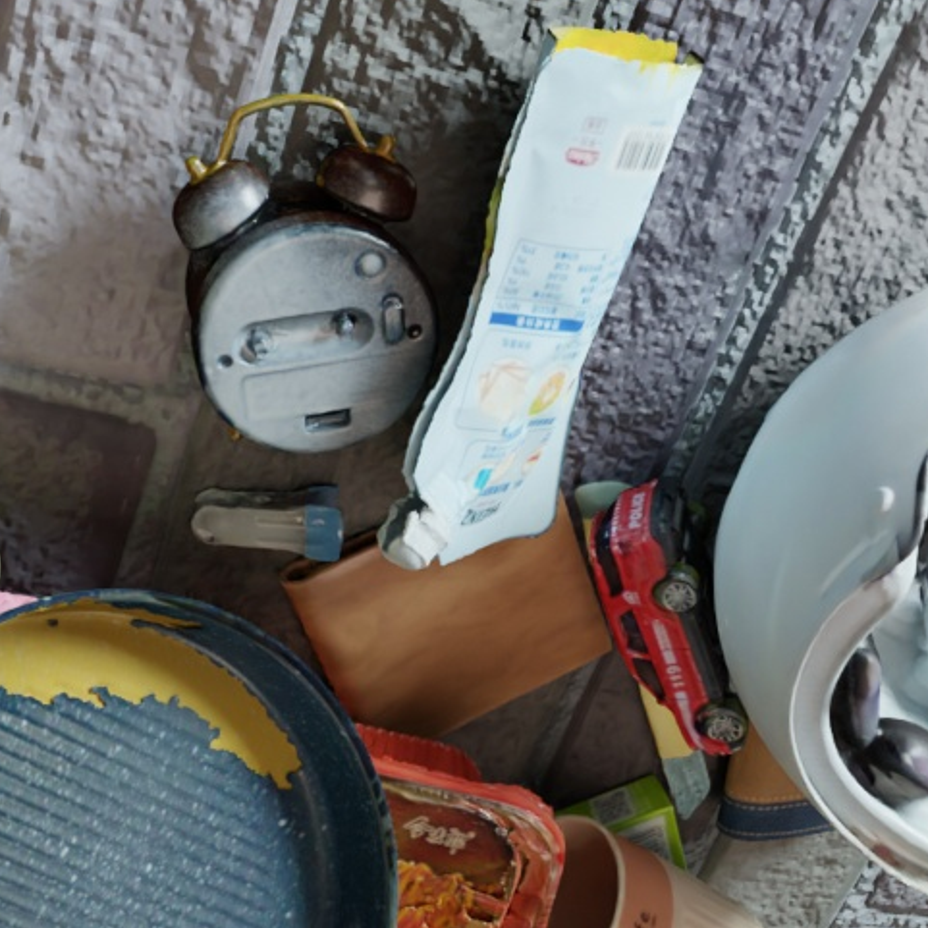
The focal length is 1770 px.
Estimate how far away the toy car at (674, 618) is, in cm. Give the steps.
Endpoints: (634, 484), (701, 752)
Actual size ≈ 11.0 cm
Size in pixels = √((701 − 634)² + (752 − 484)²) = 276 px
Distance = focal length × actual size / size in pixels = 1770 × 11.0 / 276 = 70.5 cm
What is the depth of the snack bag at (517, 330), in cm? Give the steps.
Endpoints: (631, 34), (452, 561)
Actual size ≈ 19.0 cm
Size in pixels = √((631 − 452)² + (561 − 34)²) = 557 px
Distance = focal length × actual size / size in pixels = 1770 × 19.0 / 557 = 60.4 cm
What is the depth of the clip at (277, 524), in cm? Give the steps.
Endpoints: (190, 524), (343, 524)
Actual size ≈ 5.7 cm
Size in pixels = 343 − 190 = 153 px
Distance = focal length × actual size / size in pixels = 1770 × 5.7 / 153 = 65.9 cm
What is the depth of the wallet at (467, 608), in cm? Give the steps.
Endpoints: (320, 669), (586, 560)
Actual size ≈ 11.5 cm
Size in pixels = √((586 − 320)² + (669 − 560)²) = 287 px
Distance = focal length × actual size / size in pixels = 1770 × 11.5 / 287 = 70.9 cm
